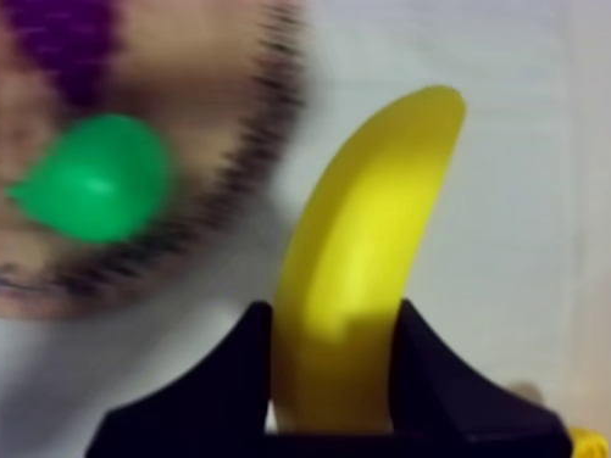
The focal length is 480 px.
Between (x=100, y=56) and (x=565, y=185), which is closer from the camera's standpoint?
(x=100, y=56)

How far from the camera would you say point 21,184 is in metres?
0.222

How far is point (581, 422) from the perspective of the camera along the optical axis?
40.6 centimetres

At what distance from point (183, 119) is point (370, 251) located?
0.177m

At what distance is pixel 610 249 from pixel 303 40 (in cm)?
32.5

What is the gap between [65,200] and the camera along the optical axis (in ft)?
0.628

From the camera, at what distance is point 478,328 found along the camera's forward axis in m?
0.355

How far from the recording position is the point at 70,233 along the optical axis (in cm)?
20.4

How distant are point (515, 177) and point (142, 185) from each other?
0.288 metres

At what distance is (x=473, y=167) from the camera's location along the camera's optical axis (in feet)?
1.108

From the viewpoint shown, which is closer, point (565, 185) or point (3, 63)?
point (3, 63)

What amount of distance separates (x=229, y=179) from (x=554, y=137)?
0.288m

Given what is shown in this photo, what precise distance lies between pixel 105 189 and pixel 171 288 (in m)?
0.089

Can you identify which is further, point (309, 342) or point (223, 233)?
point (223, 233)

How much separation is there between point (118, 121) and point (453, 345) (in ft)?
0.928

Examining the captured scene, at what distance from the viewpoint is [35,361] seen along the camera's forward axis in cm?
23.4

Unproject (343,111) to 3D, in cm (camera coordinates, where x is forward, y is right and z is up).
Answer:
(29.3, 2.3, 7.4)

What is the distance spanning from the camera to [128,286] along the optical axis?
24.4cm

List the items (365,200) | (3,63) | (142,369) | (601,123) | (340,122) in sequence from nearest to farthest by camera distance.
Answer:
1. (365,200)
2. (3,63)
3. (142,369)
4. (340,122)
5. (601,123)

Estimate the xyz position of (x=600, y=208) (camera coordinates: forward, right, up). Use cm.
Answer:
(37.5, 27.0, 1.9)

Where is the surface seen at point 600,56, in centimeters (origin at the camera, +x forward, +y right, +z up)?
(35.1, 26.6, 16.0)

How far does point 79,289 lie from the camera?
234 millimetres

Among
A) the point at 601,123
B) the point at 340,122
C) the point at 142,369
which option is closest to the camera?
the point at 142,369
